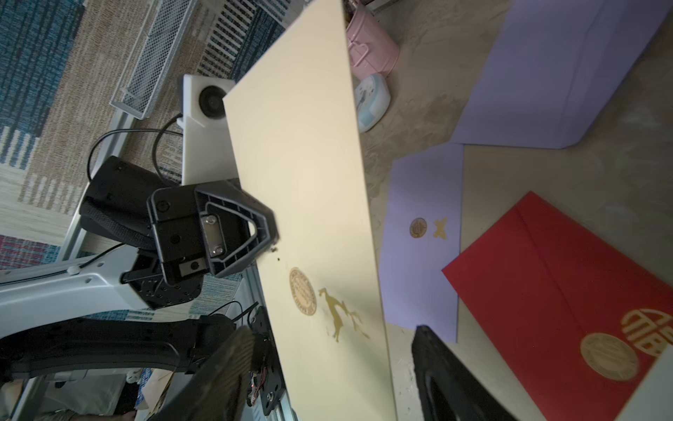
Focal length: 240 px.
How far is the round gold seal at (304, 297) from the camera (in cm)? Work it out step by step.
Actual size ≈ 2.6 cm
Endpoints: (293, 268), (311, 314)
Size in the image = √((311 - 293)² + (314 - 268)²) = 49 px
Depth = focal length · actual size / size in the image = 240 · 2.6 / 49 = 12.7 cm
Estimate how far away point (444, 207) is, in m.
0.28
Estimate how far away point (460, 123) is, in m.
0.30
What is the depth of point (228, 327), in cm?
44.8
